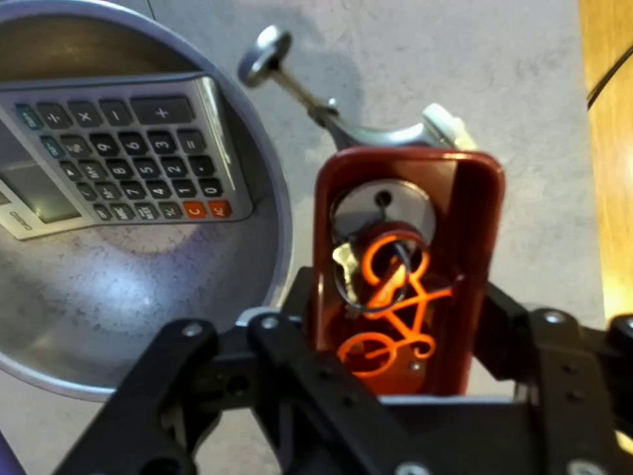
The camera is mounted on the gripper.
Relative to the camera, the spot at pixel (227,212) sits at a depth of 26.5 cm.
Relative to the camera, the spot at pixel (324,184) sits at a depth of 13.9 cm.
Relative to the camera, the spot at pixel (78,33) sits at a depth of 21.7 cm.
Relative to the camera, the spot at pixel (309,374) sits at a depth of 9.6 cm.
